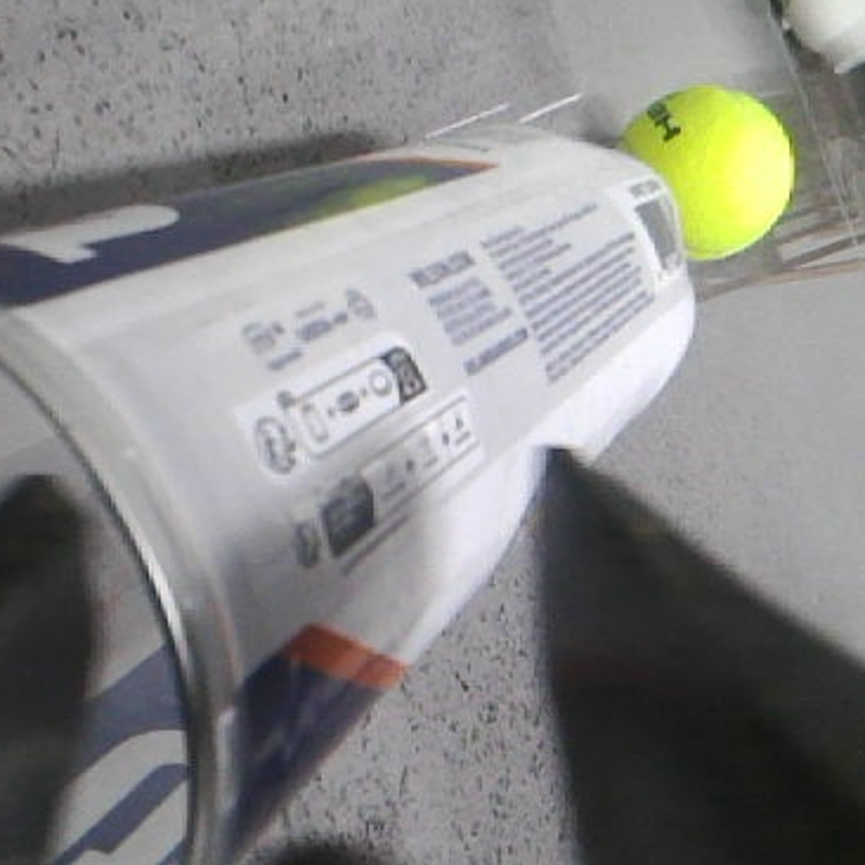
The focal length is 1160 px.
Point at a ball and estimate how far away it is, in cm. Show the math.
Location: (712, 138)
Edges: (679, 93), (763, 236)
Span in pixels = √((763 - 679)² + (236 - 93)²) = 166 px
Physical span ≈ 6.3 cm
Distance = focal length × physical span / span in pixels = 1160 × 6.3 / 166 = 44.0 cm
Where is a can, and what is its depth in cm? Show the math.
Location: (291, 384)
Edges: (127, 209), (253, 832)
Span in pixels = √((253 - 127)² + (832 - 209)²) = 636 px
Physical span ≈ 6.7 cm
Distance = focal length × physical span / span in pixels = 1160 × 6.7 / 636 = 12.2 cm
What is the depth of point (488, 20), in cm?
39.6
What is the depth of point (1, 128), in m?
0.194
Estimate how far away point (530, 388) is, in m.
0.162
